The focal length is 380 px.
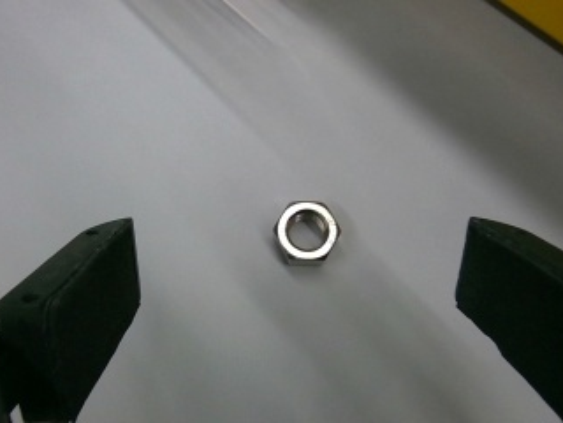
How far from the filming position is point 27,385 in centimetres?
5.9

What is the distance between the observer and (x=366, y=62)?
165 millimetres

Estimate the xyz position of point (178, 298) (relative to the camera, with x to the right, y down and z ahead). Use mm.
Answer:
(-37, 31, 136)

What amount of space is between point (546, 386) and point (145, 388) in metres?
0.113

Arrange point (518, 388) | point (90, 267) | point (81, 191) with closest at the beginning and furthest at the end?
point (90, 267) → point (518, 388) → point (81, 191)

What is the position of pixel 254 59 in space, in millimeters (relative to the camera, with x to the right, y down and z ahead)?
(-12, -66, 166)

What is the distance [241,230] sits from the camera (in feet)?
0.471

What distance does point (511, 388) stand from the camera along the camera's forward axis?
0.126 meters

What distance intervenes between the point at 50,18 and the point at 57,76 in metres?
0.034

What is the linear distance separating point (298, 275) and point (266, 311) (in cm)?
1.7

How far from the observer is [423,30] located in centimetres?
16.9

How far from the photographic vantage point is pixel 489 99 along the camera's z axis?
158 millimetres

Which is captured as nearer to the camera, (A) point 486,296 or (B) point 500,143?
(A) point 486,296

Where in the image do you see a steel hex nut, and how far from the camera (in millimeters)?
(308,231), 143 millimeters

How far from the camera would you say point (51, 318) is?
59 mm

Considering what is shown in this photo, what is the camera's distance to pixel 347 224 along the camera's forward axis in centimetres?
14.4

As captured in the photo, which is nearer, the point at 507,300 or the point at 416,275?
the point at 507,300

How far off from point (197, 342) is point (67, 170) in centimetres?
8.8
